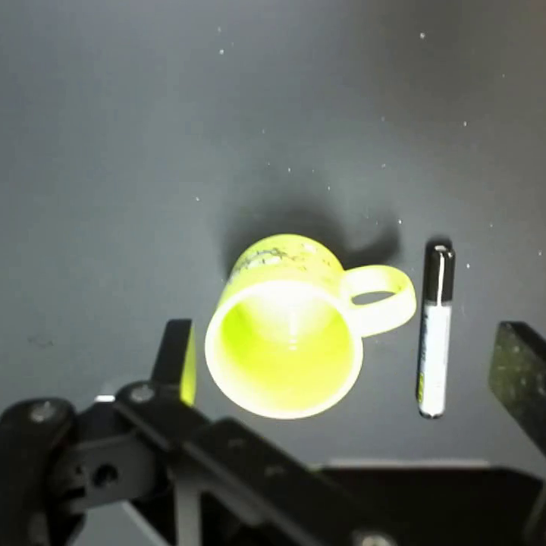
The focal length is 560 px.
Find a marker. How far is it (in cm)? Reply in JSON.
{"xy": [434, 349], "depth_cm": 38.3}
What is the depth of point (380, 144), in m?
0.357
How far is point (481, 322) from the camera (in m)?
0.392
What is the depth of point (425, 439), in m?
0.431
